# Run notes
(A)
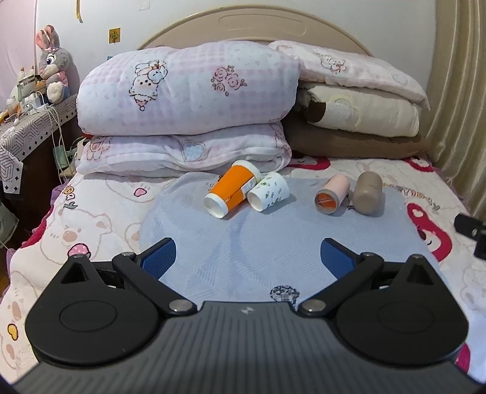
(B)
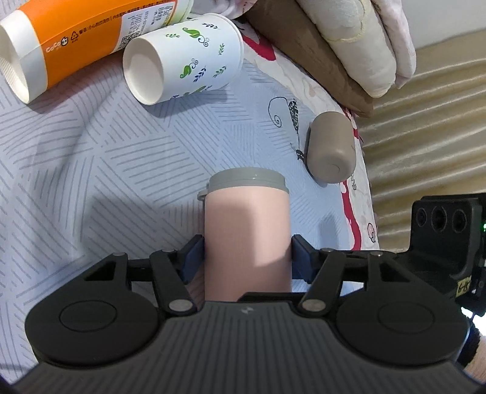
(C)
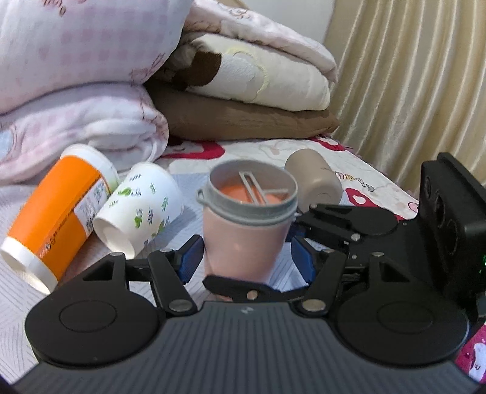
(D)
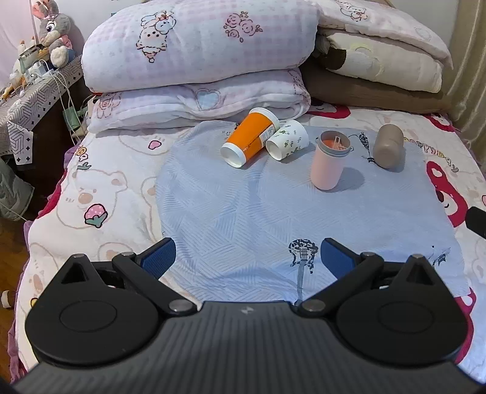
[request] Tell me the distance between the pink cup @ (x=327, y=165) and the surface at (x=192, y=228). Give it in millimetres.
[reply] 268 millimeters
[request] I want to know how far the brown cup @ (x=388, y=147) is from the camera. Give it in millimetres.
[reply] 438 millimeters
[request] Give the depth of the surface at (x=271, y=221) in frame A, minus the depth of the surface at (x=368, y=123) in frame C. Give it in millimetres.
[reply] -532 millimeters
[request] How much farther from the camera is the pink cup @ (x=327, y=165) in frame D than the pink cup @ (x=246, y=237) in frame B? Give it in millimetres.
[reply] 261 millimeters
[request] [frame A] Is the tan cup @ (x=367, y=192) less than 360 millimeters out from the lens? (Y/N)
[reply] N
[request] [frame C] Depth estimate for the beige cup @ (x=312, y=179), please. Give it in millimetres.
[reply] 311 millimeters
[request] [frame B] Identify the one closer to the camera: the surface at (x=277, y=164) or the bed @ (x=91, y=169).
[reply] The bed @ (x=91, y=169)
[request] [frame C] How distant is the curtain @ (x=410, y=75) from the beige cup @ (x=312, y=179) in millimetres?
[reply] 960 millimeters
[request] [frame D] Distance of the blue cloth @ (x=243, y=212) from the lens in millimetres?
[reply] 416 millimeters
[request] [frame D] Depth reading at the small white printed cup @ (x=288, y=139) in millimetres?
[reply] 473 millimeters
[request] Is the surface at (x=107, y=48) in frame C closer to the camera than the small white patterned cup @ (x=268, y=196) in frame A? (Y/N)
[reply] Y
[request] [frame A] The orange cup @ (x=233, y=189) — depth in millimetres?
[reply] 495 millimeters
